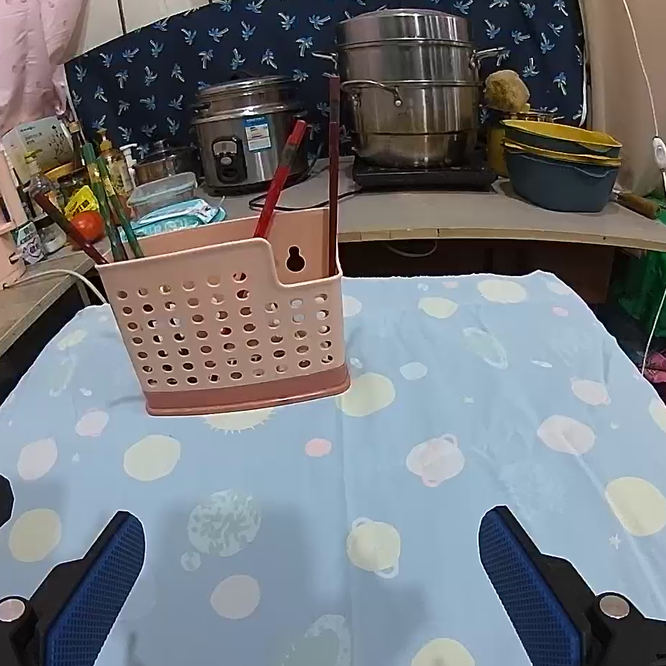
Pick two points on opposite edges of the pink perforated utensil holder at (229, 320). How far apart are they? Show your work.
Physical size ≈ 15.9 cm
Edge pixels: (211, 224), (243, 409)
Size in pixels = sqrt((243 - 211)^2 + (409 - 224)^2) = 188 px
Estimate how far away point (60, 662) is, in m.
0.062
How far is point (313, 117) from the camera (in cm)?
102.3
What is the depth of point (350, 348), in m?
0.425
